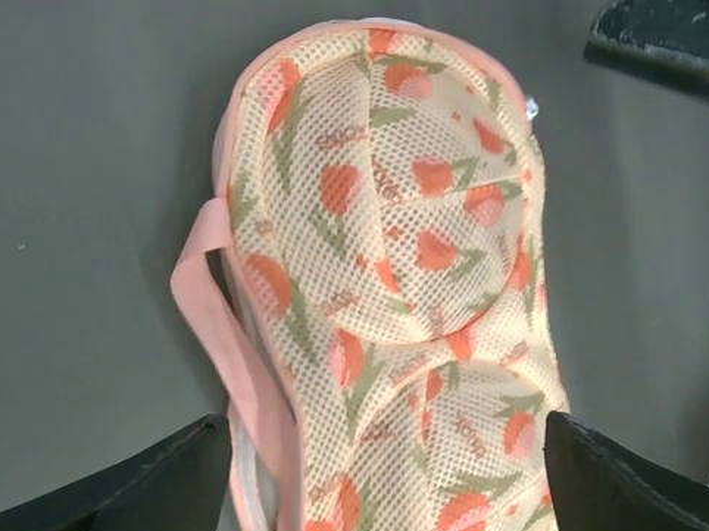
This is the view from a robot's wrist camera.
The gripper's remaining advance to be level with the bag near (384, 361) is 0.090 metres.
